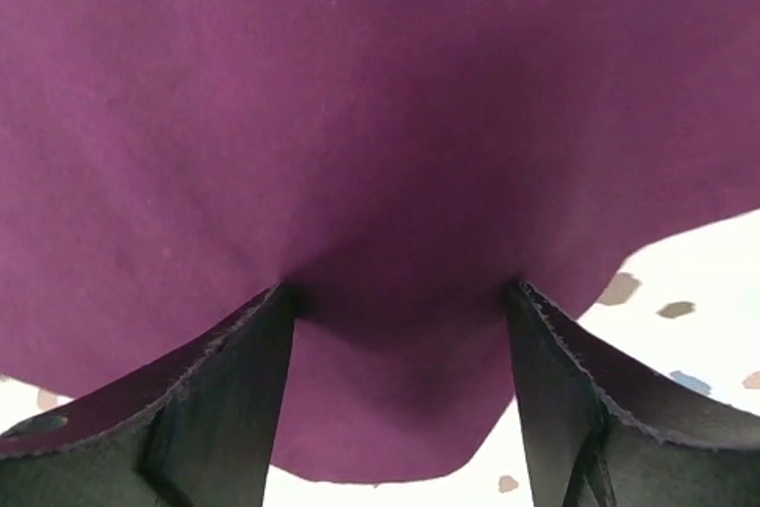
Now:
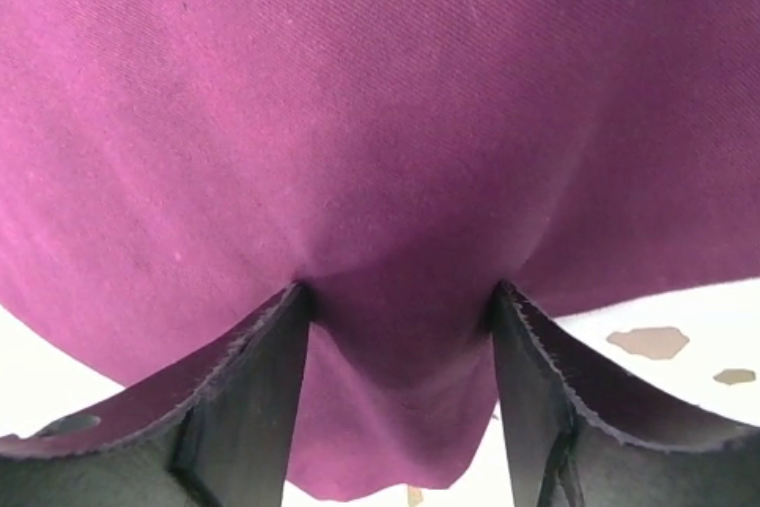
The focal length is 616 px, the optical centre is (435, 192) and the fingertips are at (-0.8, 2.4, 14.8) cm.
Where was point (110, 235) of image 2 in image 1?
[88, 238]
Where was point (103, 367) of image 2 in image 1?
[62, 382]
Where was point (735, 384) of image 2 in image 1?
[677, 318]
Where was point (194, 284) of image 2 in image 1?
[184, 280]
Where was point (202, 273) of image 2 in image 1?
[193, 269]
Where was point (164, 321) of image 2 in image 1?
[147, 324]
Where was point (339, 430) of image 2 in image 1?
[330, 418]
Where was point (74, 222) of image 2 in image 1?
[44, 228]
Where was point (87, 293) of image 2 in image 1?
[53, 304]
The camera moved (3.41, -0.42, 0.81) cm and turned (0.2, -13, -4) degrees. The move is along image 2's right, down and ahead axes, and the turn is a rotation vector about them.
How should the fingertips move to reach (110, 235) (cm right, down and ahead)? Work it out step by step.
Match in image 1: (88, 238)
Lens distortion: small
Without the rotation = (88, 238) rotated by (-0.2, 13, 4) degrees = (252, 218)
Shift in x = 252 - 110 = 142 px
Pixels from centre = 252 - 435 = -183 px
Depth = (focal length * move right - pixels from centre * move ahead) / shift = (616 * 3.41 - (-183) * 0.81) / 142 = (2100.56 - (-148.23)) / 142 = 2248.79 / 142 = 15.8 cm
Right of the camera = (x - centre x) * depth / focal length = (110 - 435) * 15.8 / 616 = -8.3 cm
Down from the camera = (y - centre y) * depth / focal length = (235 - 192) * 15.8 / 616 = 1.1 cm
Offset = (right, down, depth) - fingertips = (-8.3, 1.1, 15.8) - (-0.8, 2.4, 14.8) = (-7.5, -1.3, 1.0) cm
Is that point where the fingertips would close? no
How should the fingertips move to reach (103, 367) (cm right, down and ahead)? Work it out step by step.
Match in image 1: (62, 382)
Lens distortion: small
Without the rotation = (62, 382) rotated by (-0.2, 13, 4) degrees = (222, 346)
Shift in x = 222 - 103 = 119 px
Pixels from centre = 222 - 435 = -213 px
Depth = (focal length * move right - pixels from centre * move ahead) / shift = (616 * 3.41 - (-213) * 0.81) / 119 = (2100.56 - (-172.53)) / 119 = 2273.09 / 119 = 19.1 cm
Right of the camera = (x - centre x) * depth / focal length = (103 - 435) * 19.1 / 616 = -10.3 cm
Down from the camera = (y - centre y) * depth / focal length = (367 - 192) * 19.1 / 616 = 5.4 cm
Offset = (right, down, depth) - fingertips = (-10.3, 5.4, 19.1) - (-0.8, 2.4, 14.8) = (-9.5, 3.0, 4.3) cm
Is that point where the fingertips would close? no
